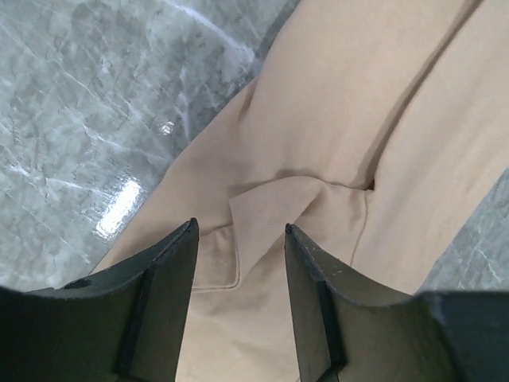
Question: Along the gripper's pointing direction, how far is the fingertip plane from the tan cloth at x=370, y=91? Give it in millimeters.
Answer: around 110 mm

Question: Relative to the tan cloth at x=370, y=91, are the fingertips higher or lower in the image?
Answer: lower

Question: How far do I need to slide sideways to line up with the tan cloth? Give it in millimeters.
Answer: right 85 mm

